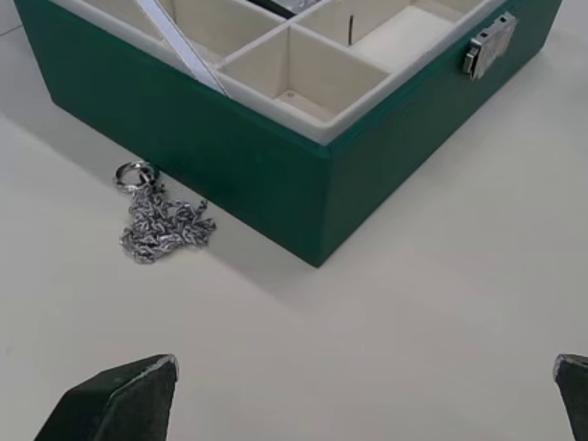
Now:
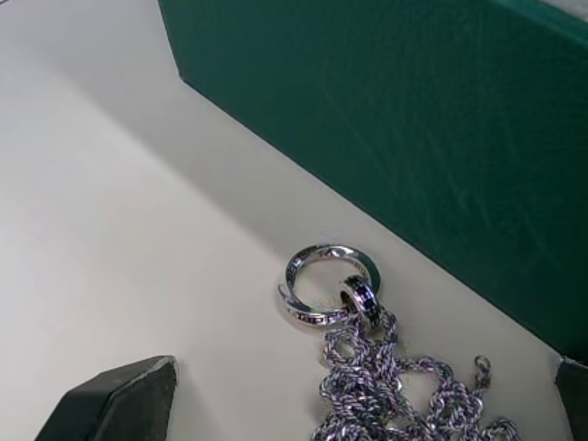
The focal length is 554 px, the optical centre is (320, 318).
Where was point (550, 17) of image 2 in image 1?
[168, 72]
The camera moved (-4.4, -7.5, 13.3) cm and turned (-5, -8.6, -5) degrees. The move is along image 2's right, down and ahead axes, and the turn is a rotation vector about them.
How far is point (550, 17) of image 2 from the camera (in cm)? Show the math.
Same point in image 1: (168, 72)
Lens distortion: small
Without the rotation = (168, 72) rotated by (5, 8.6, 5) degrees = (274, 10)
Parallax in x = 274 - 550 = -276 px
Pixels from centre = 274 - 320 = -46 px
Depth = (focal length * move right - pixels from centre * move ahead) / parallax = (554 * (-4.4) - (-46) * 13.3) / (-276) = (-2437.6 - (-611.8)) / (-276) = -1825.8 / (-276) = 6.6 cm
